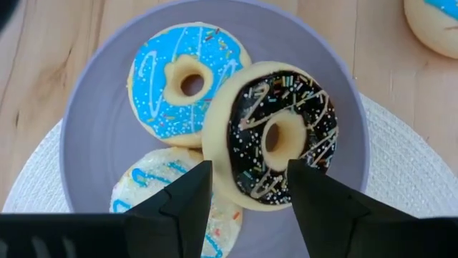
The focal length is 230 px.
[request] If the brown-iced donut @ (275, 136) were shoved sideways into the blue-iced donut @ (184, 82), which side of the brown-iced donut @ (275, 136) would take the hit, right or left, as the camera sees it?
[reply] left
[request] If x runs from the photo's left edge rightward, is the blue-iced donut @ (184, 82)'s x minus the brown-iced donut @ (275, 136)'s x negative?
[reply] yes
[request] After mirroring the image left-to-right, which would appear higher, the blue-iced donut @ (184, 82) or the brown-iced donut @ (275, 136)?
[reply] the blue-iced donut
